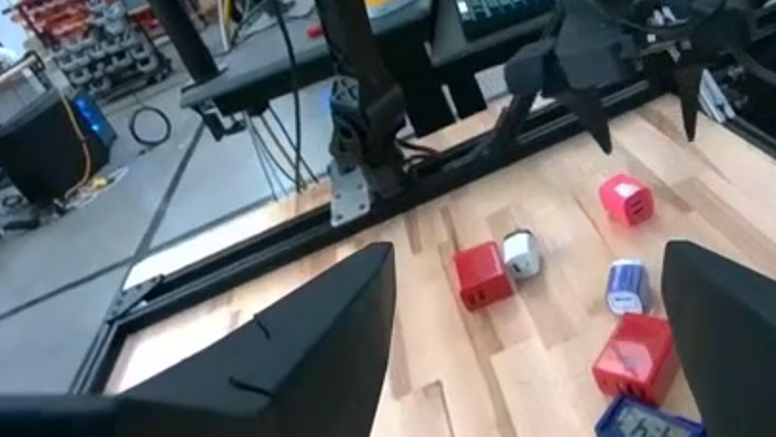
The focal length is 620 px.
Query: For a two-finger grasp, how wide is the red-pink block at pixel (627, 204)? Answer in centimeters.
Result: approx. 4.6 cm
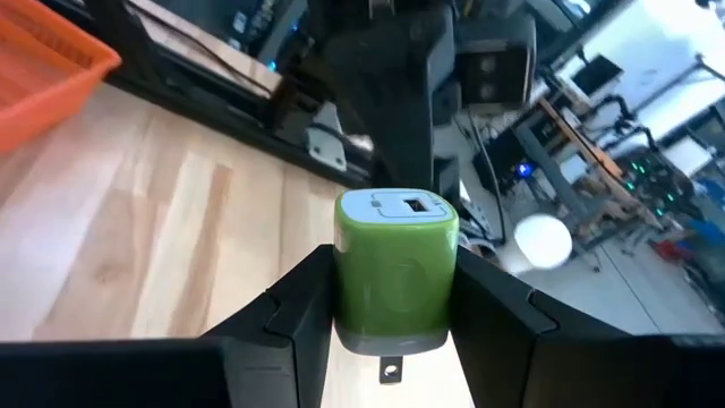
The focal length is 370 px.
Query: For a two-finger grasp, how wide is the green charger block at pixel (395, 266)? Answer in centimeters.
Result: approx. 2.7 cm
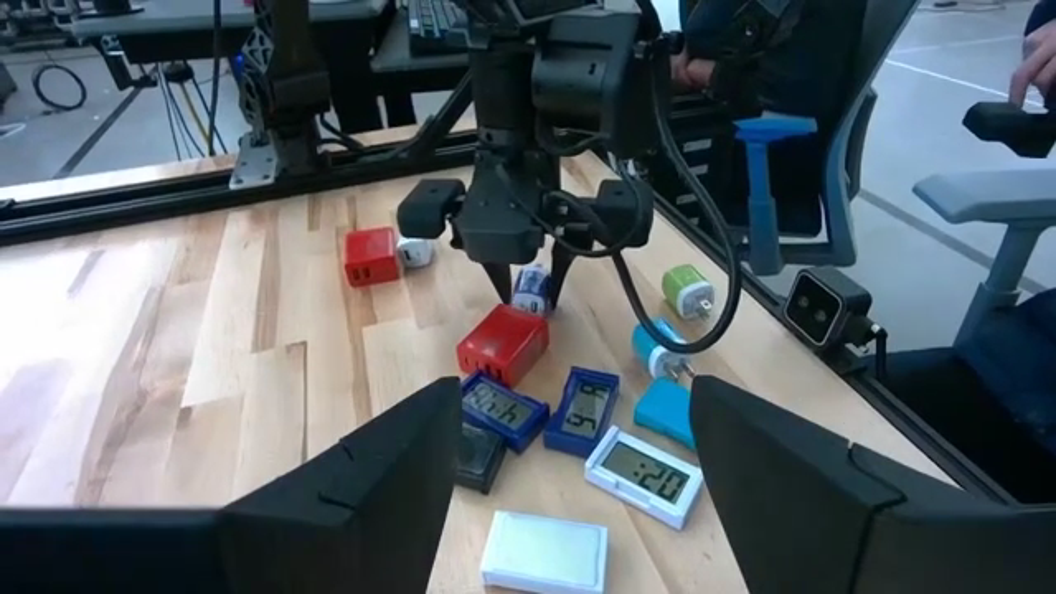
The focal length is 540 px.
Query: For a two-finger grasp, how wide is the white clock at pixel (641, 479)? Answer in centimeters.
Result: approx. 3.7 cm
